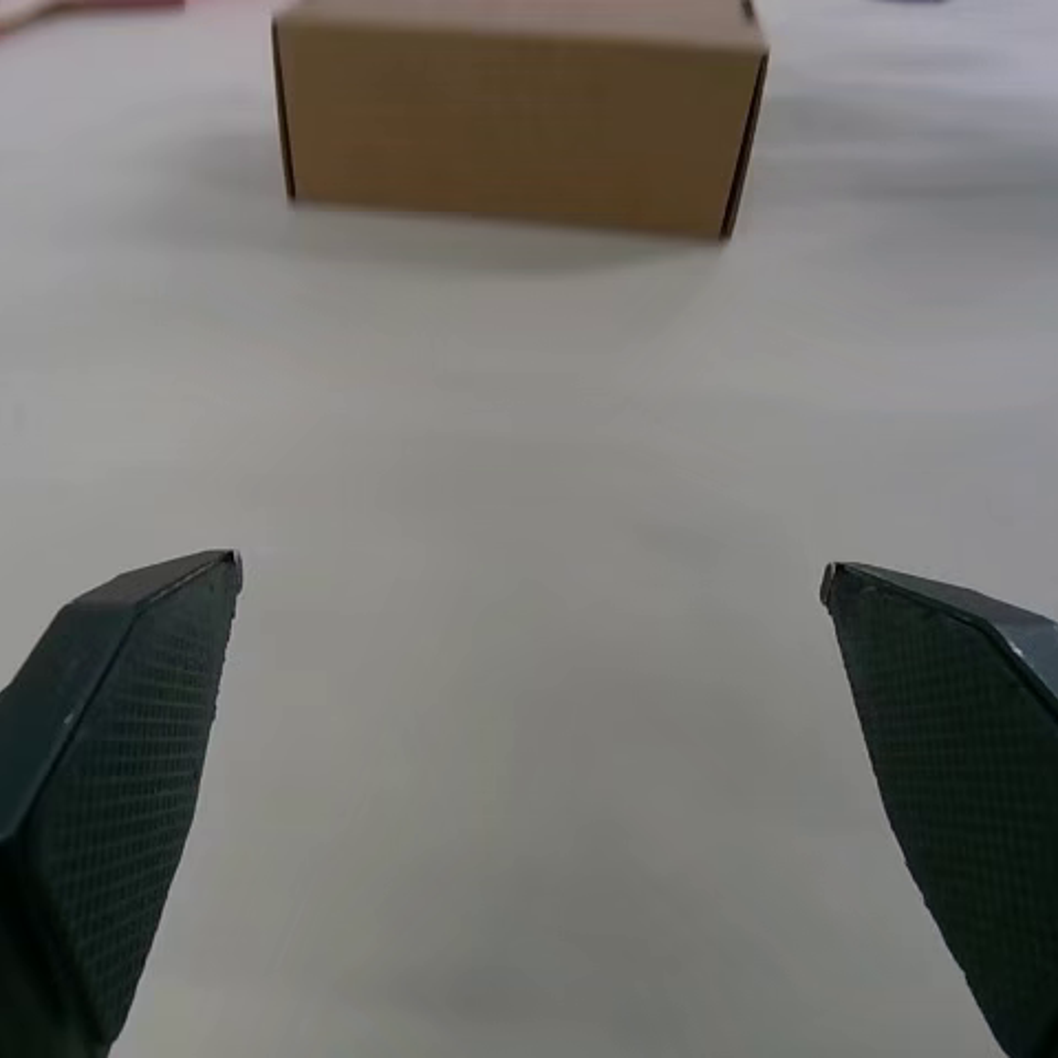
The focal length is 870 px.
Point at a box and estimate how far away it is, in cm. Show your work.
Pixel: (571, 111)
Edge pixels: (281, 119), (754, 119)
Size in pixels = 754 - 281 = 473 px
Actual size: about 15.3 cm
Depth = focal length * actual size / size in pixels = 870 * 15.3 / 473 = 28.1 cm
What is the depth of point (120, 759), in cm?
6.8
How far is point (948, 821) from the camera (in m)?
0.075
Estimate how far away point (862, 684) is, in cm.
9.2
